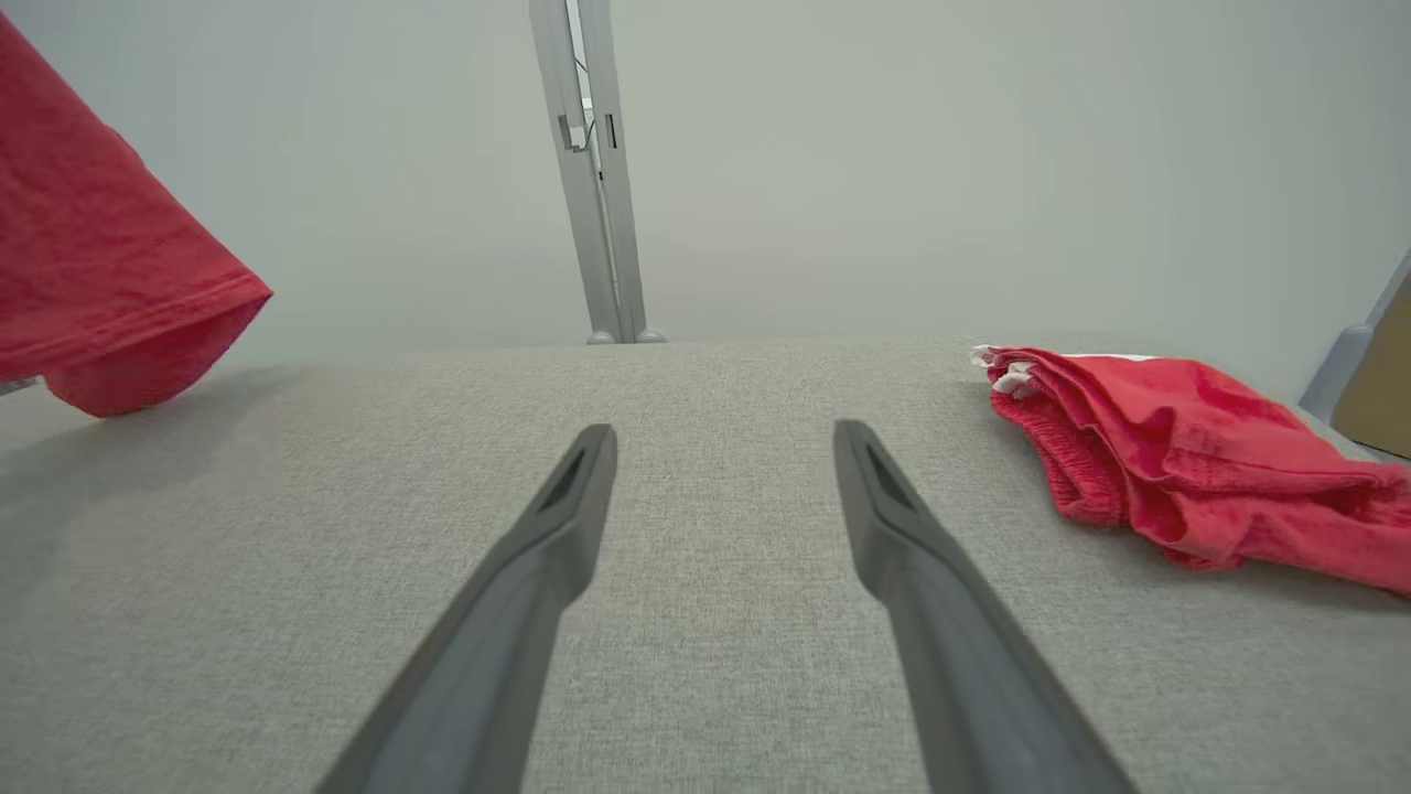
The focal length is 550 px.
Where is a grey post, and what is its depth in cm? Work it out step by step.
Location: (589, 164)
Edge pixels: (561, 175), (628, 165)
Size in pixels = sqrt((628 - 561)^2 + (175 - 165)^2) = 68 px
True size: about 8.0 cm
Distance from the camera = focal length * true size / size in pixels = 550 * 8.0 / 68 = 64.7 cm
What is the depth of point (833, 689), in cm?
18.7
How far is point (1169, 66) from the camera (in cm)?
54.3
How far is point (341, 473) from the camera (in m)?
0.297
